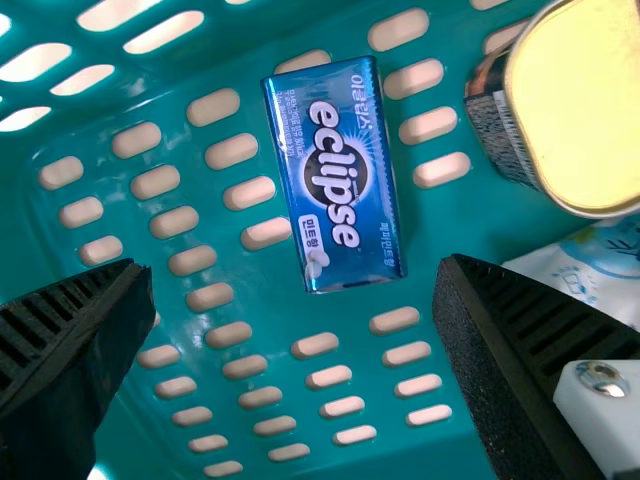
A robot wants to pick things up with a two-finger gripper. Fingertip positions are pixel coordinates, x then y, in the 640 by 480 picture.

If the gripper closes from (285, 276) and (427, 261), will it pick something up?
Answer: Yes

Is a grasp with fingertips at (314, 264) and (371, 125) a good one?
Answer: No

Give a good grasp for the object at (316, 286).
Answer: [[260, 191], [418, 161]]

